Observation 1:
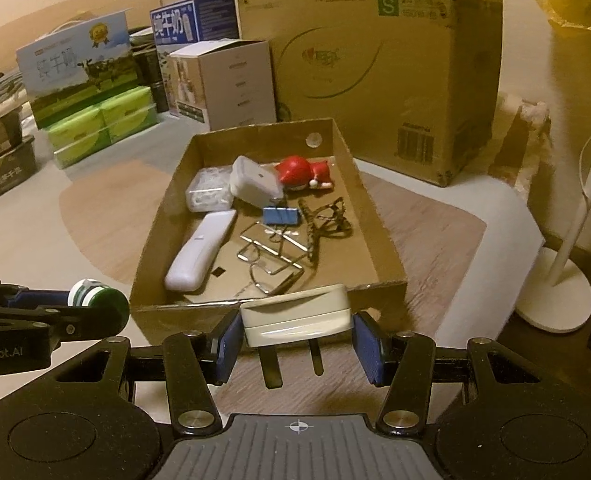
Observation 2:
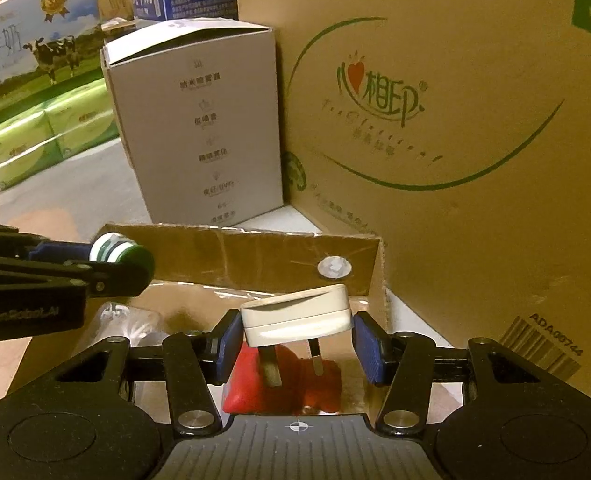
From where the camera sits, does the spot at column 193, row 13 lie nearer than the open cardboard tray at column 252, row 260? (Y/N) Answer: N
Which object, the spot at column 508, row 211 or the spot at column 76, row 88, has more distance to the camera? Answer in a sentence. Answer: Of the spot at column 508, row 211 and the spot at column 76, row 88, the more remote from the camera is the spot at column 76, row 88.
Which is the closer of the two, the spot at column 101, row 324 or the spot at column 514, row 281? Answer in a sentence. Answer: Of the two, the spot at column 101, row 324 and the spot at column 514, row 281, the one nearest the camera is the spot at column 514, row 281.
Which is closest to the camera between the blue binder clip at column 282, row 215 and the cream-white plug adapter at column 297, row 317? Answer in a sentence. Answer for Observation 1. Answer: Comparing the blue binder clip at column 282, row 215 with the cream-white plug adapter at column 297, row 317, the nearer to the camera is the cream-white plug adapter.
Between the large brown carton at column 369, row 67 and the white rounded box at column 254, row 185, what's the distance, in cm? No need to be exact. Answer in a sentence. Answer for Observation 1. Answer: In the real scene, the large brown carton at column 369, row 67 and the white rounded box at column 254, row 185 are separated by 22 cm, point to point.
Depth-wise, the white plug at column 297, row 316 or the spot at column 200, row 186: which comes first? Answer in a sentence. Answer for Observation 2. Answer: Measured from the camera, the closer of the white plug at column 297, row 316 and the spot at column 200, row 186 is the white plug at column 297, row 316.
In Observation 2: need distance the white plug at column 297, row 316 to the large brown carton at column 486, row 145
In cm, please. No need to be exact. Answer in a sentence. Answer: In the real scene, the white plug at column 297, row 316 and the large brown carton at column 486, row 145 are separated by 12 cm, point to point.
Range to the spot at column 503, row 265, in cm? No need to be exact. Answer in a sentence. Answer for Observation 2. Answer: The distance from the camera to the spot at column 503, row 265 is 17 cm.
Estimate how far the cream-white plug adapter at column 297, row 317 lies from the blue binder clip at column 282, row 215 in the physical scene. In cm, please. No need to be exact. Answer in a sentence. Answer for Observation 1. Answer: The Euclidean distance from the blue binder clip at column 282, row 215 to the cream-white plug adapter at column 297, row 317 measures 27 cm.
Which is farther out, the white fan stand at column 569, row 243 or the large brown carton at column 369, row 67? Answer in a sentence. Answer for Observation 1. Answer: Of the white fan stand at column 569, row 243 and the large brown carton at column 369, row 67, the camera is farther from the white fan stand.
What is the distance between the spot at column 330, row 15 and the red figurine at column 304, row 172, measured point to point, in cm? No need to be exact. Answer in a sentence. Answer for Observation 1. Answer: The red figurine at column 304, row 172 lies at a distance from the spot at column 330, row 15 of about 23 cm.
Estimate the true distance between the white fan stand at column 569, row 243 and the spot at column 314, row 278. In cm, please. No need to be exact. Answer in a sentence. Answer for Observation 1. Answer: The 3D distance between the white fan stand at column 569, row 243 and the spot at column 314, row 278 comes to 78 cm.
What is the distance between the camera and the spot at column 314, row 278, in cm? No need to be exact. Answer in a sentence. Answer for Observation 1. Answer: The spot at column 314, row 278 sits 34 cm from the camera.
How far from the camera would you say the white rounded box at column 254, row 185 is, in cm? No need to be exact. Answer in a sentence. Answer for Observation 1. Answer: Seen from the camera, the white rounded box at column 254, row 185 lies at a depth of 40 cm.
